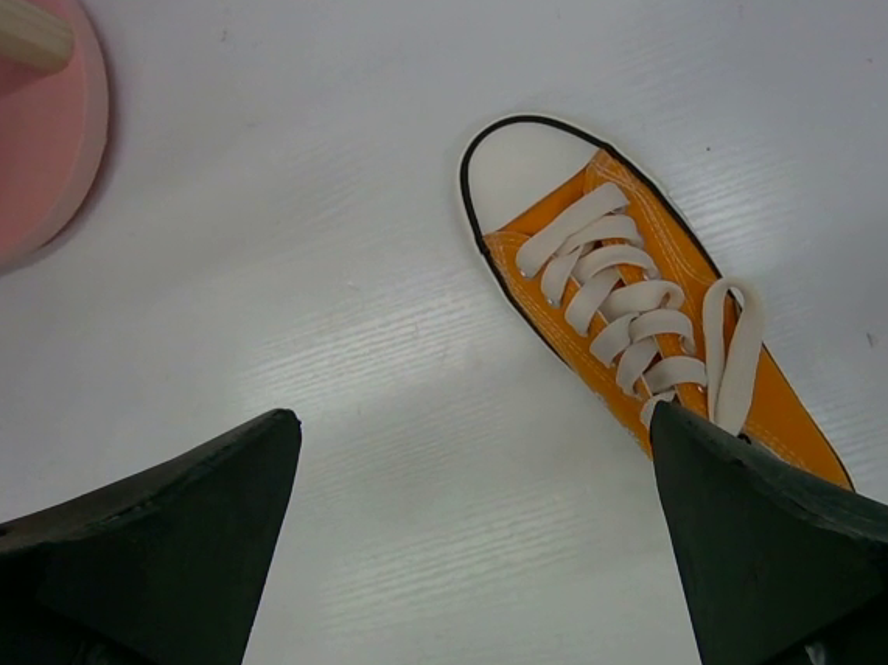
Which direction, left or right, would the wooden post located at <25, 27> need to go to end up on the other side of the shoe located at <647, 337> as seen by the camera?
Answer: right
Would the wooden post located at <25, 27> have to move leftward in the picture to reach its centre?
Answer: no
Pushing it away from the image centre, which direction does the shoe located at <647, 337> go: left or right?
Answer: right
